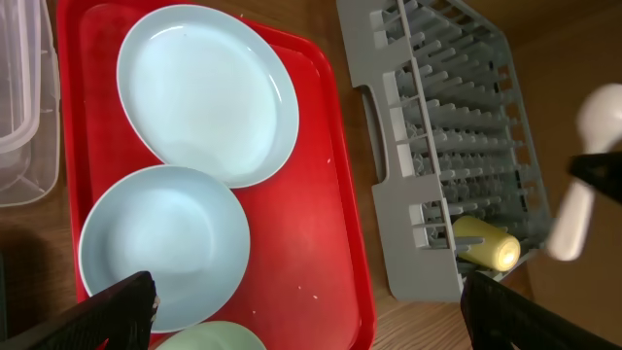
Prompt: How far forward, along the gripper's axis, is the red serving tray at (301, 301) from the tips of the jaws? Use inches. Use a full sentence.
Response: The along-axis distance from the fingertips to the red serving tray at (301, 301) works out to 7.0in.

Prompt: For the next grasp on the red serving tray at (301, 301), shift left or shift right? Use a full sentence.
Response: In this image, the red serving tray at (301, 301) sits on the gripper's left.

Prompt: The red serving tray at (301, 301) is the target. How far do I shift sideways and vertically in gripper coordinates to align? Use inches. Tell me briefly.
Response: Move the gripper 0.4in left and 8.0in down.

